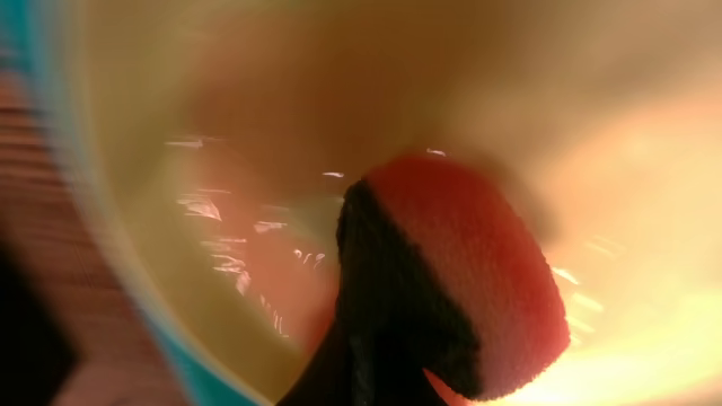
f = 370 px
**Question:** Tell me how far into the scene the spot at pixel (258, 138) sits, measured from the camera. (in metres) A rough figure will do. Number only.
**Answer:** 0.08

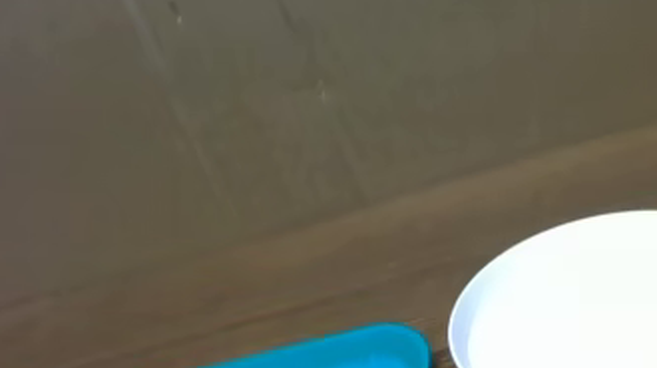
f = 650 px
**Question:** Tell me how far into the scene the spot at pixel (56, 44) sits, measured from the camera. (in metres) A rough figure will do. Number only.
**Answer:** 0.67

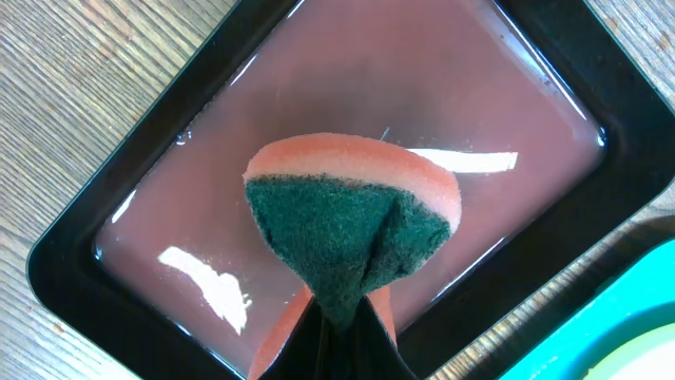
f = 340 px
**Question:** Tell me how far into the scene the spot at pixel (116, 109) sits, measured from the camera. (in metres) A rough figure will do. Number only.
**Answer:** 0.19

